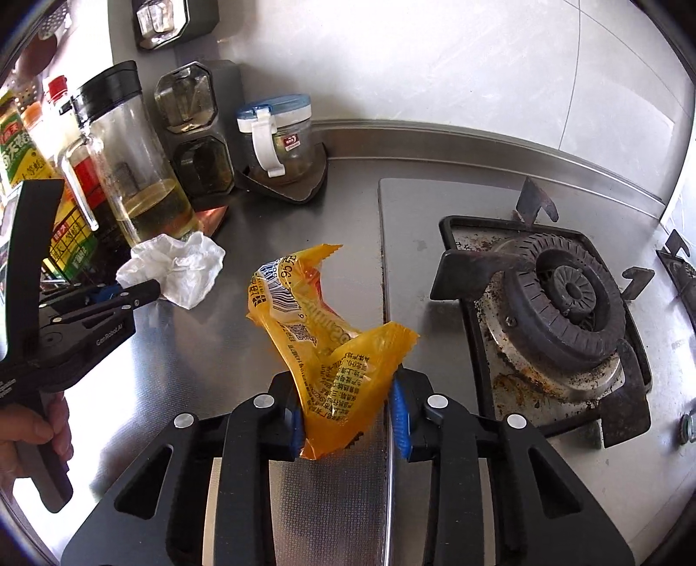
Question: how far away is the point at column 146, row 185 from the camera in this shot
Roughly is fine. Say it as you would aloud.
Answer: seven inches

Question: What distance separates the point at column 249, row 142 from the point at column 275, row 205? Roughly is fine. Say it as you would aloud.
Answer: three inches

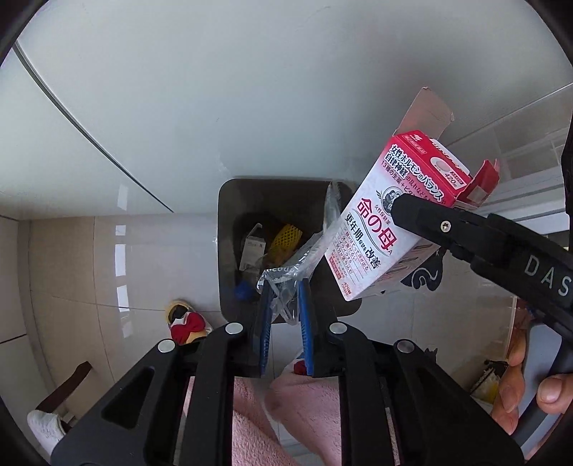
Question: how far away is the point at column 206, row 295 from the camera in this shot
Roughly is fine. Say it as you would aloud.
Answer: twenty-three inches

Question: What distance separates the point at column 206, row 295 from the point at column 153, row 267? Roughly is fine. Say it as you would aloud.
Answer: seven inches

